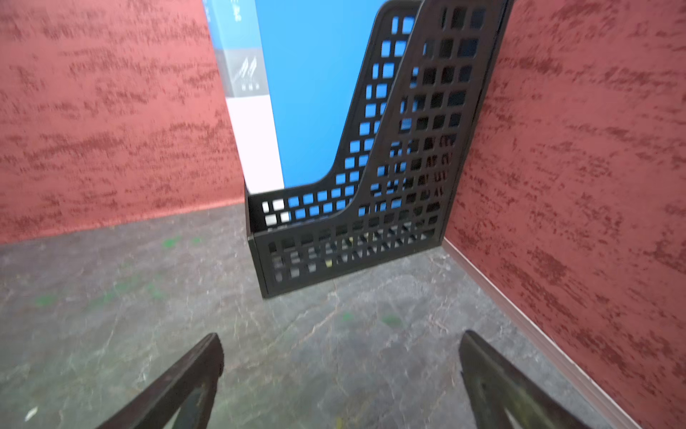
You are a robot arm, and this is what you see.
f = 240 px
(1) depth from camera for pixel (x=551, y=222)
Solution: Approximately 26.6 cm
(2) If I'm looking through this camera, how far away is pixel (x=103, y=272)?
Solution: Approximately 33.1 cm
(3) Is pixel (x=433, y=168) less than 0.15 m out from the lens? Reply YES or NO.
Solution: NO
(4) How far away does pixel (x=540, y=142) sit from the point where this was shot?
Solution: Approximately 26.4 cm
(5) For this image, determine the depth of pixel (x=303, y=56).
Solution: Approximately 25.6 cm
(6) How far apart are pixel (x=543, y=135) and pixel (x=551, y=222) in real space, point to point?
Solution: Approximately 9.0 cm
